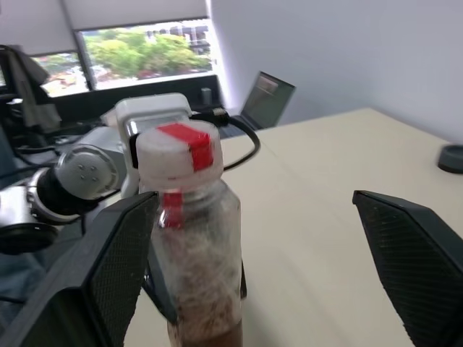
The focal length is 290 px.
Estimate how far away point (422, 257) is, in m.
0.069
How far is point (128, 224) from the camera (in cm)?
7.6
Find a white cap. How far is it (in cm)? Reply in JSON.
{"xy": [179, 155], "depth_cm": 11.2}
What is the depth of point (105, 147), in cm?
26.4
